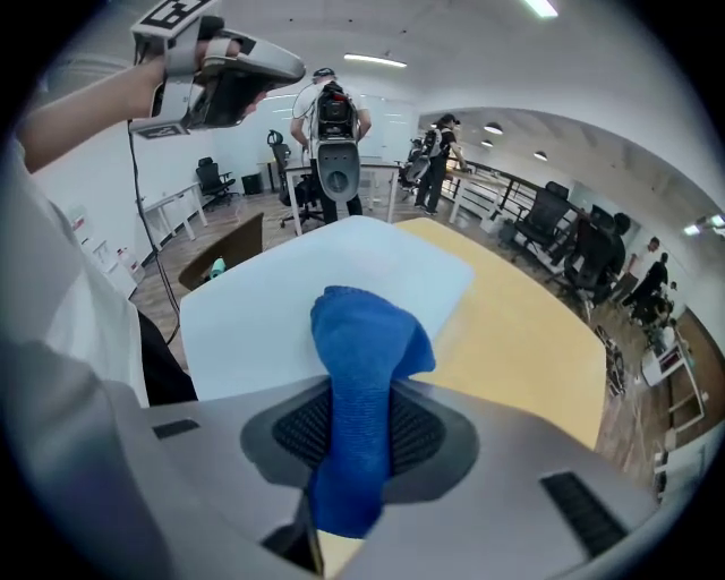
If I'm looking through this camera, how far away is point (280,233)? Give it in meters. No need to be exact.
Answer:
2.0 meters.
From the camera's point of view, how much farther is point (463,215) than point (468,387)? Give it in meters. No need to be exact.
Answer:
2.7 meters.
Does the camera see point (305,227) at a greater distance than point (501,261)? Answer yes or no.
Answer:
Yes.
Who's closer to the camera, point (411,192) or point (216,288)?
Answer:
Point (216,288).
